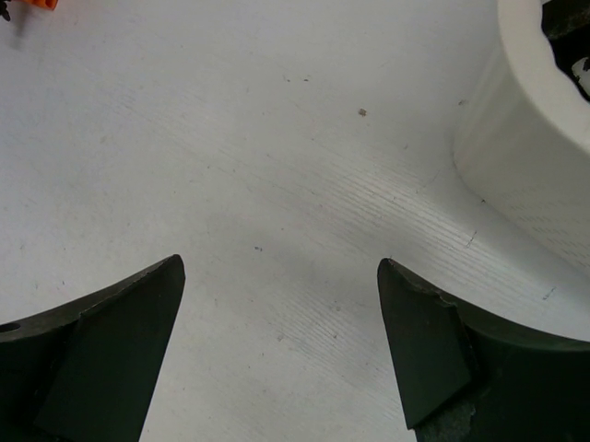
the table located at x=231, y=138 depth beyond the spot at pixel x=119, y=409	22.1 cm
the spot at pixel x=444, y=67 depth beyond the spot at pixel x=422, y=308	17.1 cm
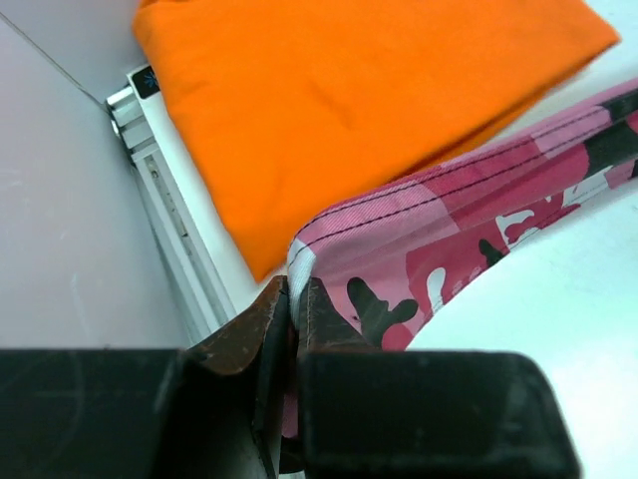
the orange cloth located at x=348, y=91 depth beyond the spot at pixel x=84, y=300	9.9 cm
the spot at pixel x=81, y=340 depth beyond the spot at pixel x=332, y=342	12.9 cm
